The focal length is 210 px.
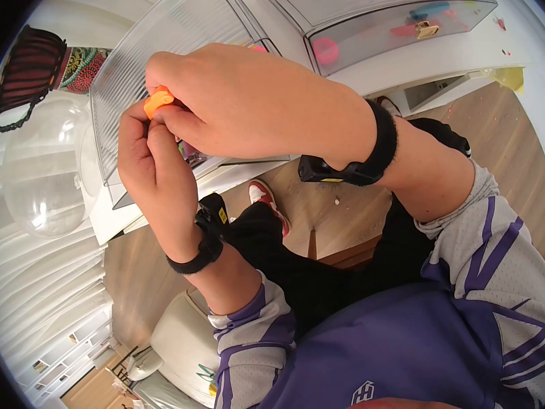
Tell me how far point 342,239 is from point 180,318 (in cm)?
90.0

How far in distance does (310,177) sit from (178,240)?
0.15m

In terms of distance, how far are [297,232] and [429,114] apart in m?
0.92

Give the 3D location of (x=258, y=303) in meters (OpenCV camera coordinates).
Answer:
(-0.025, 0.163, 0.320)

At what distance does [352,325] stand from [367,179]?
0.24 meters

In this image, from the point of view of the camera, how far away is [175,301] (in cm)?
93.7

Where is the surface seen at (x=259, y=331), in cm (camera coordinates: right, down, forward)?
(-2.4, 20.3, 29.2)

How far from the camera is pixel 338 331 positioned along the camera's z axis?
284 millimetres

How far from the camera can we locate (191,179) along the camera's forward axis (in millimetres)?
188

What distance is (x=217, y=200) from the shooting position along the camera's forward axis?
0.28 m

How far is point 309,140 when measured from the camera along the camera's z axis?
0.13 metres

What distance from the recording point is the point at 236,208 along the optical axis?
3.690 ft

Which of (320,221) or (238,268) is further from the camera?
(320,221)

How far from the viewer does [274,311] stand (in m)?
0.33

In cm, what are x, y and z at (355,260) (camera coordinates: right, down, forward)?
(23.2, 15.7, 54.1)

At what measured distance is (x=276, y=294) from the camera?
367 millimetres

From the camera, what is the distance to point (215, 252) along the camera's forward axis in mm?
253

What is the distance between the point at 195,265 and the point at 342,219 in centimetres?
84.8

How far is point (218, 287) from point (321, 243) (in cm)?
82.1
